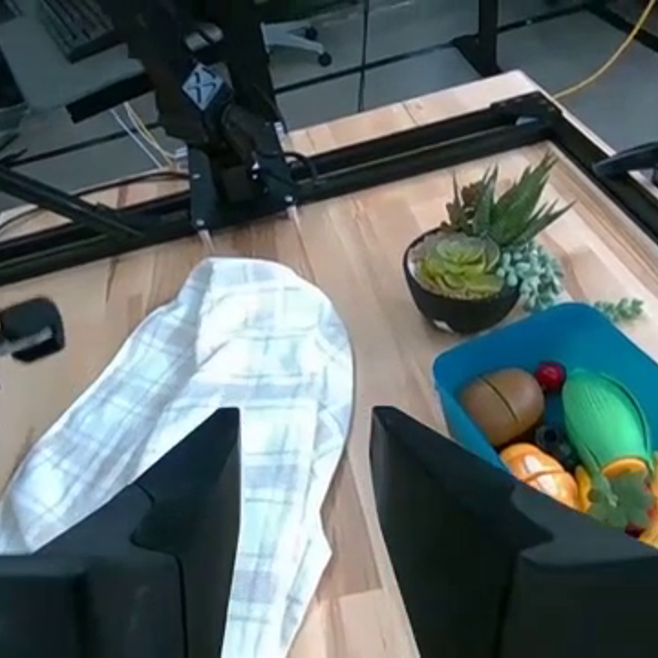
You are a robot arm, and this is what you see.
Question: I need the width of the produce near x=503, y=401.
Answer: about 5.1 cm

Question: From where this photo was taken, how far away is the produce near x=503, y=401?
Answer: about 41.1 cm

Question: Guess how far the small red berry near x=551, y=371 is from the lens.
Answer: about 44.6 cm

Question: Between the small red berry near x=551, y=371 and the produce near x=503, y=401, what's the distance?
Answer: about 6.4 cm

